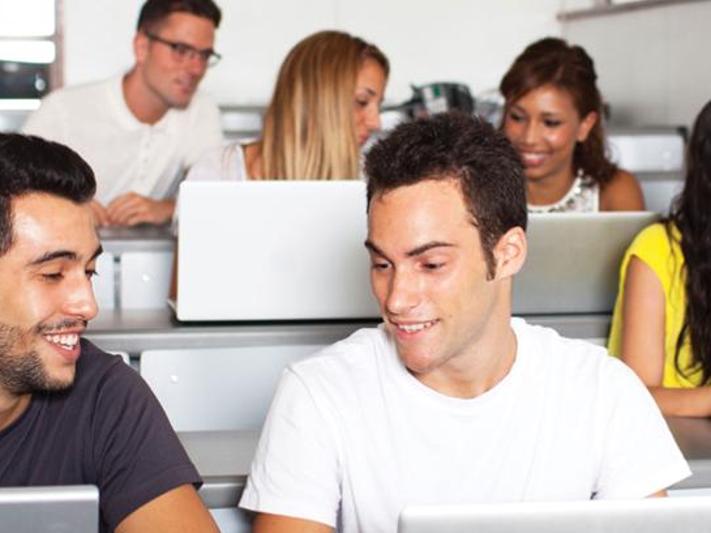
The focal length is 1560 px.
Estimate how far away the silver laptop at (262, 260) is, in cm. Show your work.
Opposite edges: (174, 256), (369, 256)
Real span ≈ 32.7 cm
Apparent span = 369 - 174 = 195 px
Depth = focal length · real span / apparent span = 1560 · 32.7 / 195 = 261.6 cm
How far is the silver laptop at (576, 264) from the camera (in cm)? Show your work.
Opposite edges: (529, 221), (654, 220)
Real span ≈ 22.6 cm
Apparent span = √((654 - 529)² + (221 - 220)²) = 125 px
Depth = focal length · real span / apparent span = 1560 · 22.6 / 125 = 282.0 cm
